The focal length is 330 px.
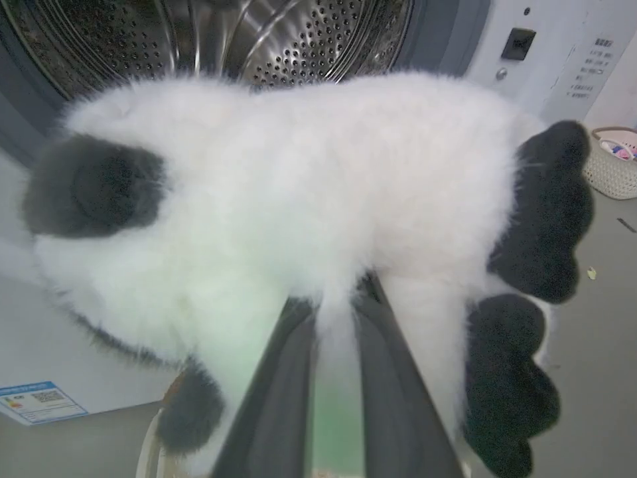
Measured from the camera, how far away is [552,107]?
0.262 metres

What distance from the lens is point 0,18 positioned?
19.4cm

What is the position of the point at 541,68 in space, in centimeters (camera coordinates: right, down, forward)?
(18.3, -14.1, 24.9)

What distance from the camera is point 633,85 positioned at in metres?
0.956

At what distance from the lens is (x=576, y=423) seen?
0.498 metres

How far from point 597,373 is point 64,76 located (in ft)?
2.850

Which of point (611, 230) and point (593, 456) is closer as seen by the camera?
point (593, 456)

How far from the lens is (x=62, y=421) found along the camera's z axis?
445 millimetres

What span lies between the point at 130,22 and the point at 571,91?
55.7 centimetres

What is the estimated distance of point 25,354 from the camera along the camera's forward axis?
0.316 m

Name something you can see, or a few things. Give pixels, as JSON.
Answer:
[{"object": "plush", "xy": [312, 192]}]

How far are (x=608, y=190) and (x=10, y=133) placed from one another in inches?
55.26

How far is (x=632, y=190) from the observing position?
96.5 centimetres

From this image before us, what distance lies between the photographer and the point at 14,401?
0.367m

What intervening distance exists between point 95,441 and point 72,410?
62mm

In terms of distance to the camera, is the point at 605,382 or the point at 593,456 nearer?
the point at 593,456

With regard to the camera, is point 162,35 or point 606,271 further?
point 606,271

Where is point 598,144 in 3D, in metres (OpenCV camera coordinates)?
(0.901, -0.305, 0.970)
